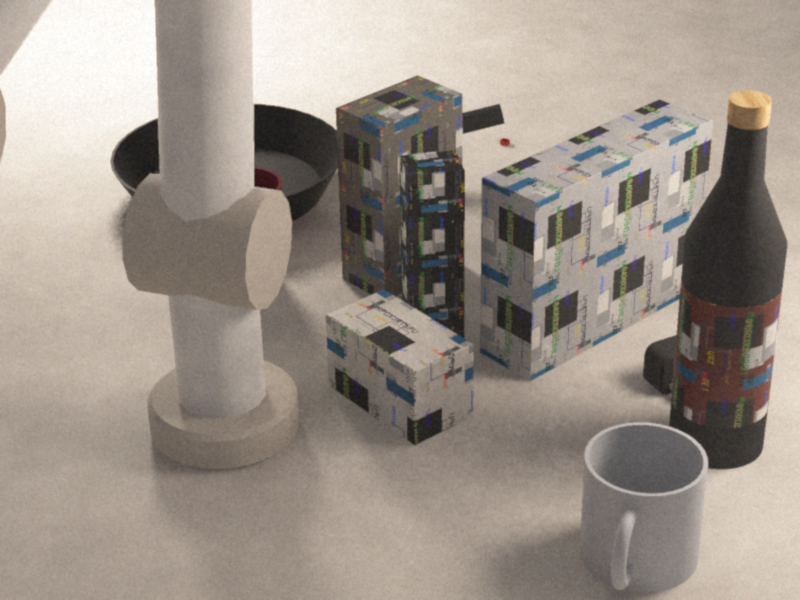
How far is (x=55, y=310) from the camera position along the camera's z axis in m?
1.528

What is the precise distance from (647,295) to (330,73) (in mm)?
638

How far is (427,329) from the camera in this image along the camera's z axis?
4.445 feet

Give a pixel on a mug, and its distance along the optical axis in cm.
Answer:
[637,523], 115.3 cm

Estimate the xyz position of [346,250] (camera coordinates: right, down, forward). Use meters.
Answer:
(-0.050, -0.046, 1.544)

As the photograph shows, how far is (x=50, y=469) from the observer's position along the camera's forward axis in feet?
4.334

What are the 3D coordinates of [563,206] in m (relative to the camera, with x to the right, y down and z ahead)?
(0.133, -0.076, 1.352)

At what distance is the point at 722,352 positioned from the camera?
1.250m

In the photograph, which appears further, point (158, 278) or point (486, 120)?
point (486, 120)

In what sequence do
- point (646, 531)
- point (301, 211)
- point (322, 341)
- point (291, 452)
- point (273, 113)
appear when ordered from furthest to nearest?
point (273, 113), point (301, 211), point (322, 341), point (291, 452), point (646, 531)

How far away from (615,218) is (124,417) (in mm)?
445

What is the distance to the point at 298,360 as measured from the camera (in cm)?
145.0

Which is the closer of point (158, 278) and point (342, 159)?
point (158, 278)

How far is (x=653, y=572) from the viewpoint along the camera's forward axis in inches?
46.27

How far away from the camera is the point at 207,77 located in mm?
1185

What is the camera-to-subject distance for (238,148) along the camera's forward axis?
1218 mm

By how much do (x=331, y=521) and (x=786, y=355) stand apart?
0.446 metres

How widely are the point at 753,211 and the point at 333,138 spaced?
0.633m
